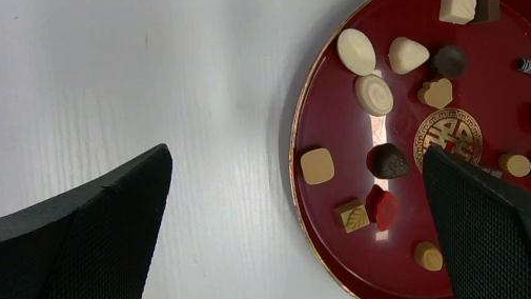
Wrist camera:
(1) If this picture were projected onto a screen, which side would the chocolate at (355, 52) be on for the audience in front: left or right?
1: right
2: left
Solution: 1
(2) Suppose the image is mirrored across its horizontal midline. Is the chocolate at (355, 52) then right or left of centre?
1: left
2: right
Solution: 2
